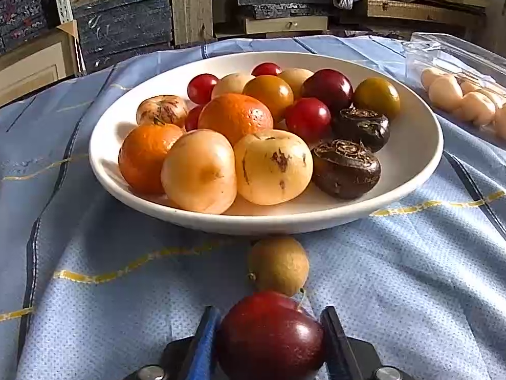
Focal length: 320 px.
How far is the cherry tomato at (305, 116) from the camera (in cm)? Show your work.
True span ≈ 3.1 cm
Opposite edges: (290, 106), (327, 130)
Span in the image = √((327 - 290)² + (130 - 106)²) = 44 px
Distance from the camera = focal length × true span / span in the image = 320 × 3.1 / 44 = 22.5 cm
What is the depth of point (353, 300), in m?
0.146
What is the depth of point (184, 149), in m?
0.139
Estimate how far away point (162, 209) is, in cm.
13.7
